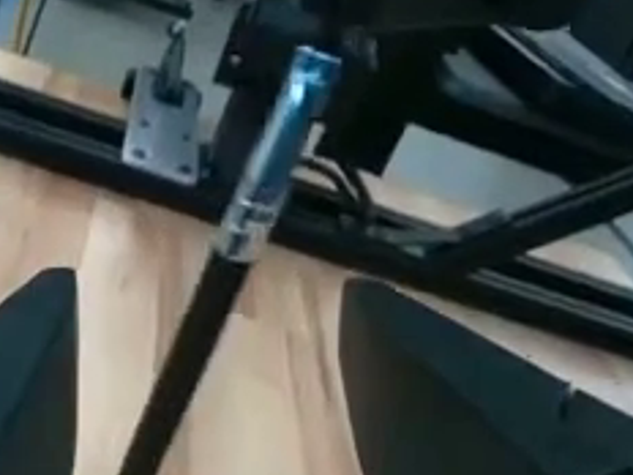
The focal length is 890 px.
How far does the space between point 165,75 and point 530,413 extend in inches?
23.84

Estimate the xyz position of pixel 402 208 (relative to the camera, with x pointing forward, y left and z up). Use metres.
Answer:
(0.685, -0.060, 0.023)

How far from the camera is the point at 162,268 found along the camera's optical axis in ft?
1.598

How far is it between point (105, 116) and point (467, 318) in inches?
10.61

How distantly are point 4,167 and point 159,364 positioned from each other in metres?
0.172

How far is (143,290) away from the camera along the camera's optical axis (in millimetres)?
461

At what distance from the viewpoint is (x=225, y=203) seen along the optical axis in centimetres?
54.9

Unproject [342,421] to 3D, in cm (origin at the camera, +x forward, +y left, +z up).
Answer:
(44.1, -0.9, -8.7)

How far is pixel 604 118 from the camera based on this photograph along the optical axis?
90.2 centimetres

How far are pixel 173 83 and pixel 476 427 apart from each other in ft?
1.948

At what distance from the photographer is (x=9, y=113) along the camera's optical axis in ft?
1.744

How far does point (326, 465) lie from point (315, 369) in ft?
0.229

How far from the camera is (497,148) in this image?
0.908m

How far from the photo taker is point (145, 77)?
0.661 m

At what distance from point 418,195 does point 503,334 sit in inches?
6.45

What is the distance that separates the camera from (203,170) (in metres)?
0.564

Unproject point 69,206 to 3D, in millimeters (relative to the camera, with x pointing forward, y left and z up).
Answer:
(498, 144, 18)

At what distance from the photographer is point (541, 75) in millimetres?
904
